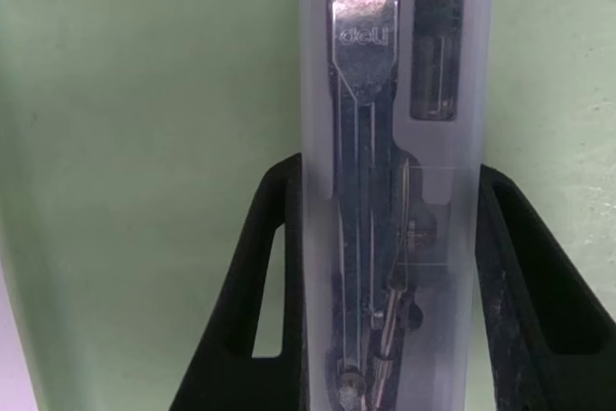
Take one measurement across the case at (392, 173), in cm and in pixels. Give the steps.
True span: about 4.1 cm
Opposite edges: (303, 173), (478, 173)
Span in pixels = 478 - 303 = 175 px
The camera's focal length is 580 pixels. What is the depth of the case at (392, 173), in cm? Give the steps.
Distance = focal length * true span / span in pixels = 580 * 4.1 / 175 = 13.6 cm
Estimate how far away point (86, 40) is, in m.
0.126
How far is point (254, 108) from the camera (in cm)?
12.6
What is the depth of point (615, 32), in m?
0.113
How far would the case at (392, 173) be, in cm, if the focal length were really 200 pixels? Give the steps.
Distance = focal length * true span / span in pixels = 200 * 4.1 / 175 = 4.7 cm
